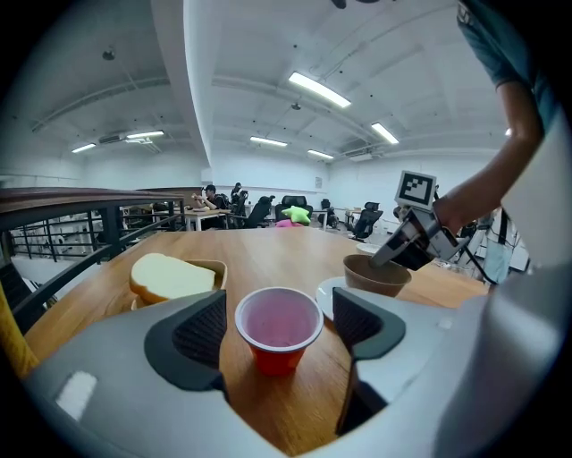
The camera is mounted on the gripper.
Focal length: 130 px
What depth does the camera see the point at <368, 174> at? A rough figure will do. ~485cm
How far is the point at <281, 110> from me, looking through this camera? A rough figure will do. ~316cm
Checking: how far is the red cup near <277, 326> from my camera right now? A rough figure will do. ~13cm
Tell me the distance between the camera and the point at <366, 128>. A rough figure will do. ~346cm
So how far away from us is the point at <302, 172> in this picture? A rough figure will do. ~633cm
What's the distance to the point at <224, 156> from the camera position? A rough figure will do. ~480cm
depth from camera for the point at <252, 225>
A rough figure will do. ~209cm
